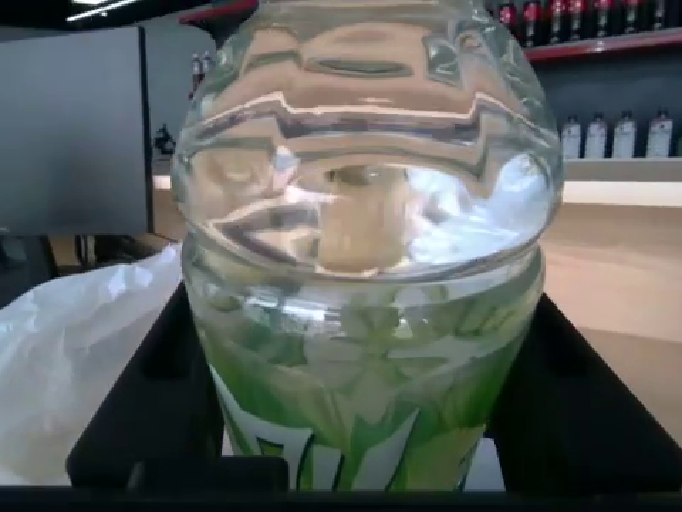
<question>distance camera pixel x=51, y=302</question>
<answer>~30.8cm</answer>
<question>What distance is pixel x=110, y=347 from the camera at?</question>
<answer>~36.2cm</answer>
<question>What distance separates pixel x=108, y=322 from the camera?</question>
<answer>~34.8cm</answer>
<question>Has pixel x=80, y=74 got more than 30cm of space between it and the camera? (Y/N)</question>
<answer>Y</answer>
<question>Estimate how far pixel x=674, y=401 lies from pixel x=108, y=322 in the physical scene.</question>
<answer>~46.2cm</answer>
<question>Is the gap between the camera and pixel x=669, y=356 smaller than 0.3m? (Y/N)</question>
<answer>N</answer>
